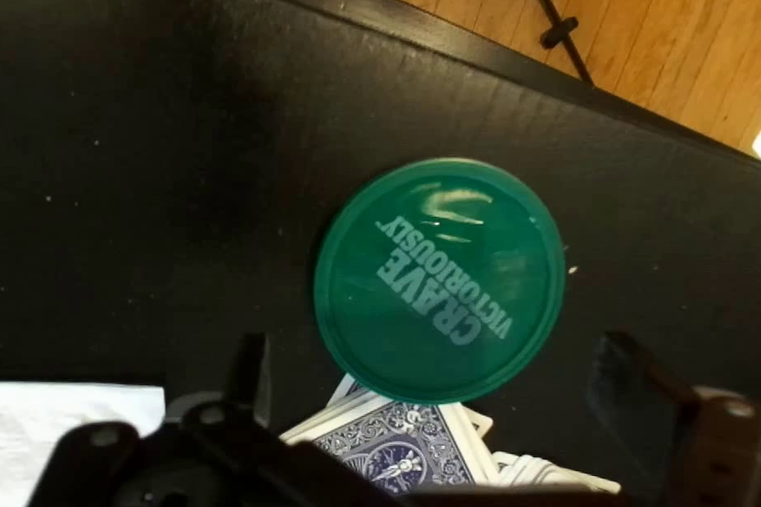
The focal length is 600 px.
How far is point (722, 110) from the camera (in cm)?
98.8
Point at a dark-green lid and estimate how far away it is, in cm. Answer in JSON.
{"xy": [440, 280], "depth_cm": 20.6}
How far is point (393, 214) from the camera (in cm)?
19.7
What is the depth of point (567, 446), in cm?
25.2
